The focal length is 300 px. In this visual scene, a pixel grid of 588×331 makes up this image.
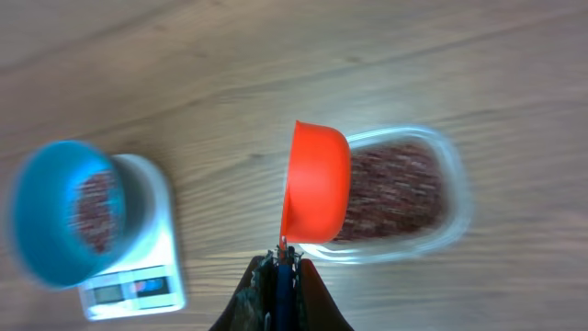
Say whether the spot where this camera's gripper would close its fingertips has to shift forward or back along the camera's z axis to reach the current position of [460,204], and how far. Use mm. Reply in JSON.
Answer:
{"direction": "forward", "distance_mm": 164}

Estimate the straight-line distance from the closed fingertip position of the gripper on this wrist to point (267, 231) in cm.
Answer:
28.7

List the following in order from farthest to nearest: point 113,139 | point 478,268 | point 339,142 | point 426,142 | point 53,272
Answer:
point 113,139, point 53,272, point 478,268, point 426,142, point 339,142

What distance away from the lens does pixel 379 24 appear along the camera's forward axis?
359mm

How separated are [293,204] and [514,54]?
1.089 feet

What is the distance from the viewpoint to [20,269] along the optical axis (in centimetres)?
48.4

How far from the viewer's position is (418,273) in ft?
1.066

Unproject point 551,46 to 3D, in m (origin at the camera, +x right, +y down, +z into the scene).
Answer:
(0.271, -0.123, 0.308)

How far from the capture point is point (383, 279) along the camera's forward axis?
1.096 ft

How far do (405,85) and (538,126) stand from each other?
140 millimetres

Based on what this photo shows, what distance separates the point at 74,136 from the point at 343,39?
17.45 inches

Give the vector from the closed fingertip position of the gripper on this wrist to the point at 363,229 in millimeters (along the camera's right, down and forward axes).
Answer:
(75, 33, 215)

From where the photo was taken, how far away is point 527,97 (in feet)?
1.017

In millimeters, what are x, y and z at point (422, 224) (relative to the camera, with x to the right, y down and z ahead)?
(128, 60, 293)

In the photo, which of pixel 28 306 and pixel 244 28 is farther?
pixel 28 306

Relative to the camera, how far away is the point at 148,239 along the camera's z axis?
38.9 cm

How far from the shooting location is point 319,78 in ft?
1.228

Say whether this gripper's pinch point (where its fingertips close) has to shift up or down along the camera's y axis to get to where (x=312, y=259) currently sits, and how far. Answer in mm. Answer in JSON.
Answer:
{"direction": "down", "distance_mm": 79}

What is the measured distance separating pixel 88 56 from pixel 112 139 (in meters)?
0.154

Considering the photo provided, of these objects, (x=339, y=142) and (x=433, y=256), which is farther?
(x=433, y=256)

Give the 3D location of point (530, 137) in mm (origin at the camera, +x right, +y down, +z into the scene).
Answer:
(248, -28, 306)

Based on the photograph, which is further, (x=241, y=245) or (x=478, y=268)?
(x=241, y=245)

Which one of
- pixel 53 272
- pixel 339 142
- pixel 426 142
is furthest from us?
pixel 53 272

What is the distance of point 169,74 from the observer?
1.434 ft

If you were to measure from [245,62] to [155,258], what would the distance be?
287 mm

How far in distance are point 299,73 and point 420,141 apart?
6.94 inches

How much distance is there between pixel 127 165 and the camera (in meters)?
0.377
